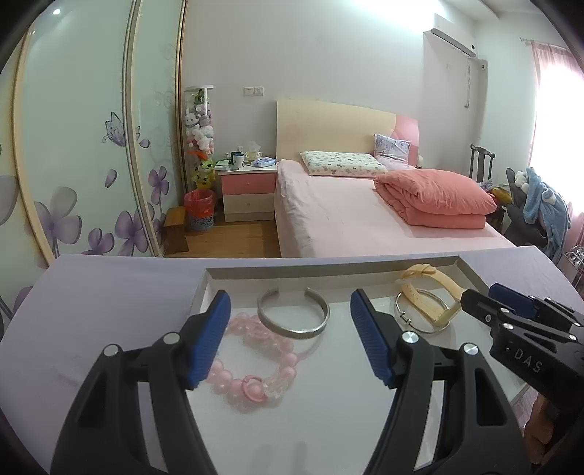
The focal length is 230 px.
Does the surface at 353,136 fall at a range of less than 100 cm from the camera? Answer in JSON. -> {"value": false}
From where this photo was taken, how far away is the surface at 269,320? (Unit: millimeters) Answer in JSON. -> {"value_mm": 187}
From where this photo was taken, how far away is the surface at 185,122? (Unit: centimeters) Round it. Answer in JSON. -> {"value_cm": 159}
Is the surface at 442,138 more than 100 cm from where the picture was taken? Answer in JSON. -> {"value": true}
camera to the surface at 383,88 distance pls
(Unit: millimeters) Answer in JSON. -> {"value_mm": 1723}
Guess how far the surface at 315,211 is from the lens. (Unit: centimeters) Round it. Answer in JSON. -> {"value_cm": 113}
